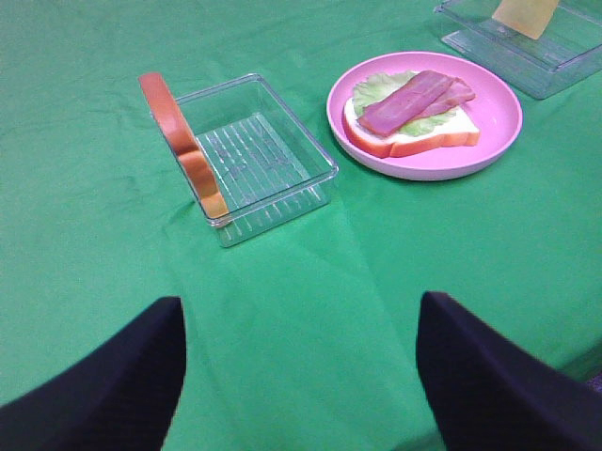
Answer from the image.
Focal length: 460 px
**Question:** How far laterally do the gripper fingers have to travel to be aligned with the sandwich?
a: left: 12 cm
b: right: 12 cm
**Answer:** b

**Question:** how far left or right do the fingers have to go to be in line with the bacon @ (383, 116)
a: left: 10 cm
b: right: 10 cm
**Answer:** b

